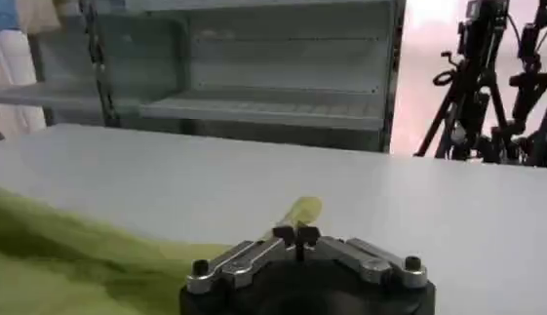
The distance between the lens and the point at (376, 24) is 119.1 centimeters.
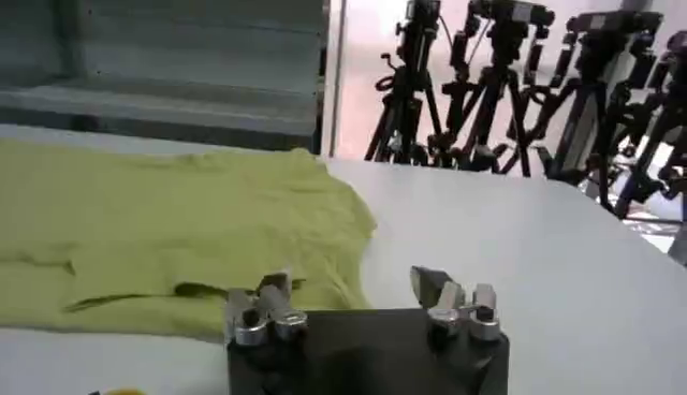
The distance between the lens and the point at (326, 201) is 40.2 centimeters.
